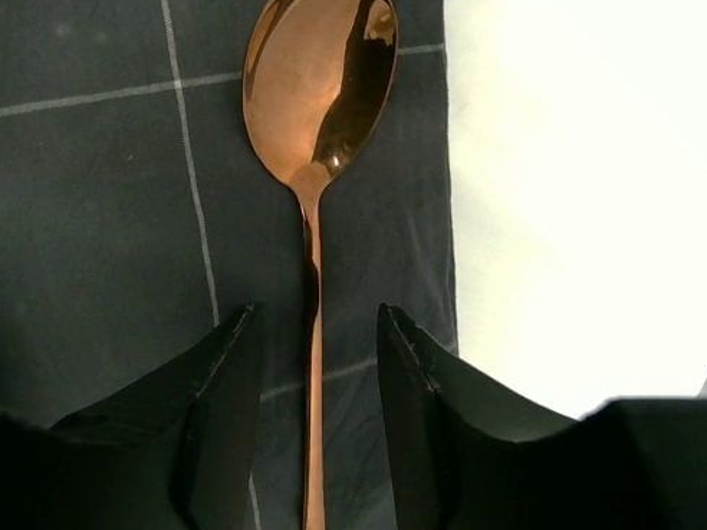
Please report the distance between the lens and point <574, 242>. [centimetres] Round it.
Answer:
Somewhere near 20 cm.
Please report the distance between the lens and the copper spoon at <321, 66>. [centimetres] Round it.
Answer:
Somewhere near 14 cm.
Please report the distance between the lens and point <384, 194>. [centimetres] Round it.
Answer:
Somewhere near 16 cm.
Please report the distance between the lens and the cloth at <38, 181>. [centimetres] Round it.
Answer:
Somewhere near 12 cm.
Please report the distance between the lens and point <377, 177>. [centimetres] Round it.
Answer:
Somewhere near 16 cm.
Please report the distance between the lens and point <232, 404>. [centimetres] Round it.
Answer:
Somewhere near 10 cm.
